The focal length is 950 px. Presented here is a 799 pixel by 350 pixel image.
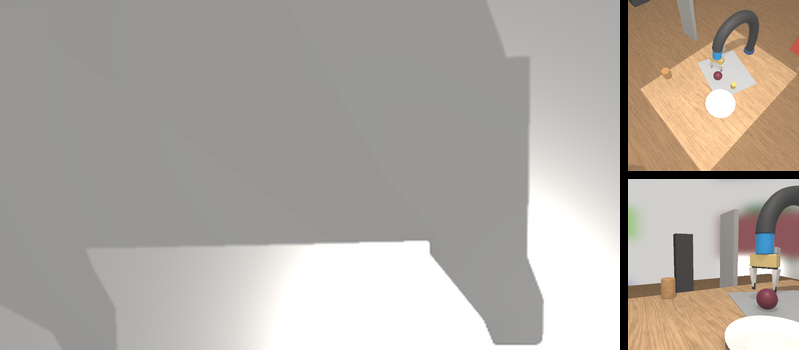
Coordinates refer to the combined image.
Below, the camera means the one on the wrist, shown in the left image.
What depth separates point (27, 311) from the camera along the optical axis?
0.587 feet

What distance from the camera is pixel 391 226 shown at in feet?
0.575

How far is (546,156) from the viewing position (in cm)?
17.3

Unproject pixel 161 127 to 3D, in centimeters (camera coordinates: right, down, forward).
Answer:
(-2.7, -0.9, 17.4)

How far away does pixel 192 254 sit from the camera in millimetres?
177

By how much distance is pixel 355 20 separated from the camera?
0.560 ft

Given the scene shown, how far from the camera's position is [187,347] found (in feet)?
0.588

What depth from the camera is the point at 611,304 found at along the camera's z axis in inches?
6.93

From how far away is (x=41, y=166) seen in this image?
0.175m

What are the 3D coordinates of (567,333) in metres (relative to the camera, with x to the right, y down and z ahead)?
(0.048, 0.030, 0.177)

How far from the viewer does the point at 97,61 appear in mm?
173
